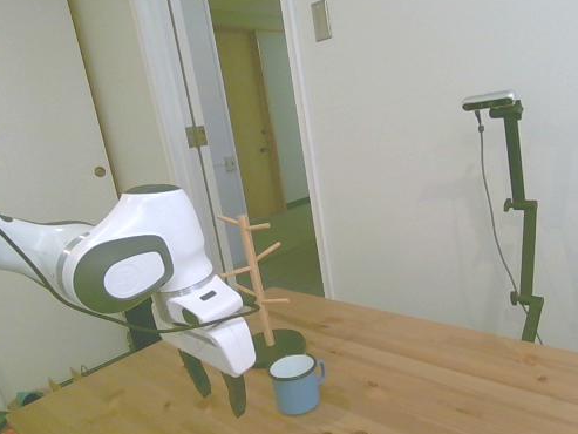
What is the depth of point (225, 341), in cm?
58.5
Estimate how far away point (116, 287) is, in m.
0.514
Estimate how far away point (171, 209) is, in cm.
57.0
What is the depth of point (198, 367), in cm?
71.6
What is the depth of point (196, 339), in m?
0.640
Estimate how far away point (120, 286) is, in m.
0.516
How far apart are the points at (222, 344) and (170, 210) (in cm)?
17.9
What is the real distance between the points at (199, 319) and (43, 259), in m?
0.198
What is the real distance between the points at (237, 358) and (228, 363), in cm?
1.6
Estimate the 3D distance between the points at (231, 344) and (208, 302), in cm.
6.2
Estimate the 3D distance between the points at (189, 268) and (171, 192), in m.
0.099
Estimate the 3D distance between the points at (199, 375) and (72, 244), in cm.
29.4
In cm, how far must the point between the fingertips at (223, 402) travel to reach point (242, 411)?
4.8
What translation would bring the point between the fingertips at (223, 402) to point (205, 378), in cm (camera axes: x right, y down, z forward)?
-3.3, -3.2, 1.9
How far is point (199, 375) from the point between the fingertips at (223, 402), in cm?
5.6
